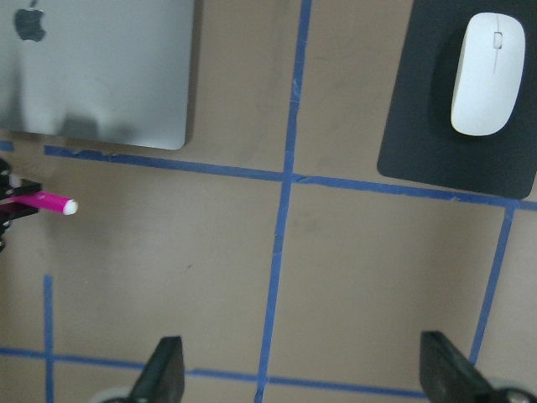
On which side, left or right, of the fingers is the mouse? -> Right
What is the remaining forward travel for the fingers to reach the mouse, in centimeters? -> Approximately 21.8 cm
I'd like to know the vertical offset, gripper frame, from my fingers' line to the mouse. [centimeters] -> Up 17.3 cm
